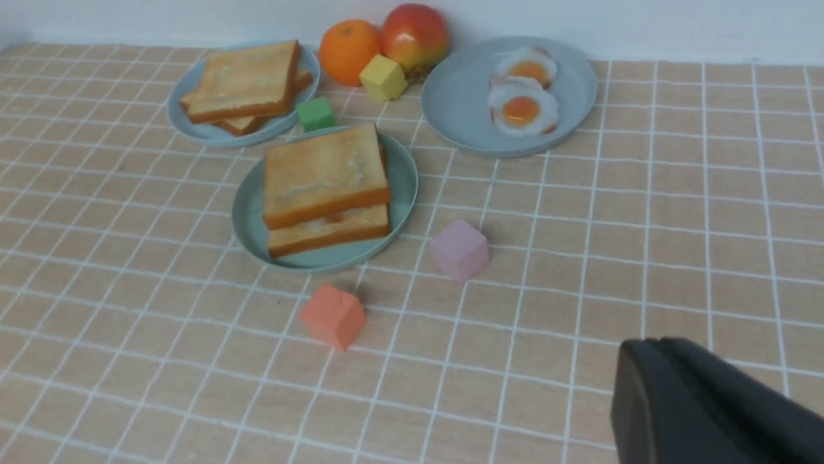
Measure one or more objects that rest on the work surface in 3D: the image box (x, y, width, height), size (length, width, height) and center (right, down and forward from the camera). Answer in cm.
1. orange cube: [299, 284, 67, 67]; [3.8, 3.8, 3.8]; [-6.4, 7.4, 48.6] cm
2. purple cube: [431, 220, 58, 64]; [4.0, 3.5, 3.7]; [4.2, 2.0, 50.5] cm

